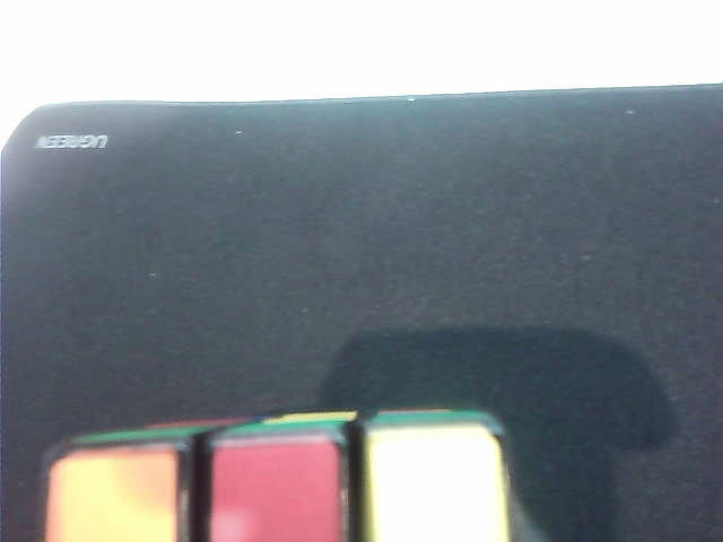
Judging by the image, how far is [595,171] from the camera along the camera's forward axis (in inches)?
5.91

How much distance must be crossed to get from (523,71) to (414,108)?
0.039 metres

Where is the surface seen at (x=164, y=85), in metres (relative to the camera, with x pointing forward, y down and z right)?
(0.220, -0.078, -0.087)

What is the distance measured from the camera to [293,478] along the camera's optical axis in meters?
0.066

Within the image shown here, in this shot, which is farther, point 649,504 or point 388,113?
point 388,113

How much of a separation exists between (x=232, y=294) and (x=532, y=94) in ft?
0.381

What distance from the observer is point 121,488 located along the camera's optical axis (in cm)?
6.7

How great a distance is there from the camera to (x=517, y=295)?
0.140 meters

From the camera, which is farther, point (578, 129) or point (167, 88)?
point (167, 88)

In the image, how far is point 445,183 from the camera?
0.527 ft

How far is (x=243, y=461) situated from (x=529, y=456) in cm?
8.0

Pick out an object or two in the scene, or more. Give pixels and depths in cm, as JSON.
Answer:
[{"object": "cube", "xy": [281, 481], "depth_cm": 6.6}]

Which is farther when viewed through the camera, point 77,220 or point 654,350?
point 77,220

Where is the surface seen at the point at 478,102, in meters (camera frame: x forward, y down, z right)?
(0.171, -0.056, 0.037)

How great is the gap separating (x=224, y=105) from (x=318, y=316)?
101mm

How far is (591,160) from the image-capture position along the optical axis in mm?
152

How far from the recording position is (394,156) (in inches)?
6.70

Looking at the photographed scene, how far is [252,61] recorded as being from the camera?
0.212 m
